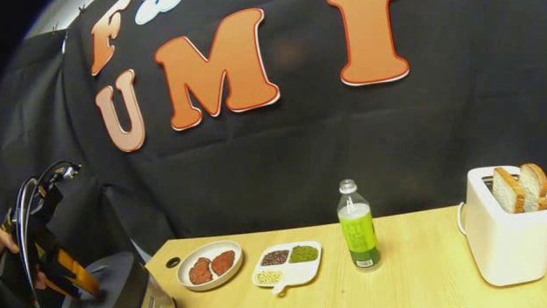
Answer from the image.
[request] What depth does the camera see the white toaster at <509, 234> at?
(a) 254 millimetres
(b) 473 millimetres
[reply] a
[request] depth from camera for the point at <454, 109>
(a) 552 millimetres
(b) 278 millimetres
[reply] a
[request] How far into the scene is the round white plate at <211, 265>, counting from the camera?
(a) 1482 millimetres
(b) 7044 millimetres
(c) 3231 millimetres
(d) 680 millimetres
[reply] d
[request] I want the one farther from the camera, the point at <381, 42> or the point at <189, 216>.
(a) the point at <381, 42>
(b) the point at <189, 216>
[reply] b
